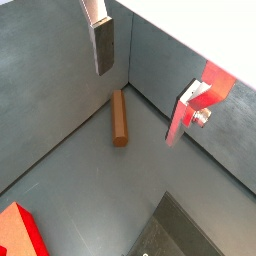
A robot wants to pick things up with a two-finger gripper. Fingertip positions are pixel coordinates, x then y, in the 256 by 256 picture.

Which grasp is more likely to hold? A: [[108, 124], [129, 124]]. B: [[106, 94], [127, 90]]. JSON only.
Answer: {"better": "A", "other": "misses"}

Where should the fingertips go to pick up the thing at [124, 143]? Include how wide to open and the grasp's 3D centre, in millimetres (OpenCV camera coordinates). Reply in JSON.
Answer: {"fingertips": [[106, 121], [130, 119]], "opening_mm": 54, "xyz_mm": [-14, -14, 353]}

